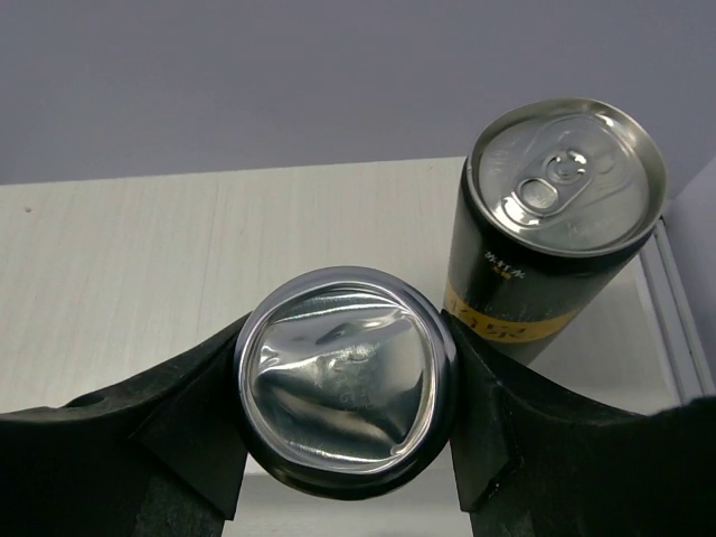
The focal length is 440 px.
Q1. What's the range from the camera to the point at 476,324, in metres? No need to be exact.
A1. About 0.17 metres.

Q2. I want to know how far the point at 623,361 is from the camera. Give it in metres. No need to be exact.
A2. About 0.24 metres.

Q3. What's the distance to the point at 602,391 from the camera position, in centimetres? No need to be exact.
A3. About 24 centimetres.

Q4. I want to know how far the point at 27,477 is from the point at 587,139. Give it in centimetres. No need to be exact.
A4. About 13 centimetres.

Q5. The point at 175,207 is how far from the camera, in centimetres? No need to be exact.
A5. About 30 centimetres.

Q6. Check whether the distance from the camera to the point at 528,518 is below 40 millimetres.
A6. Nope.

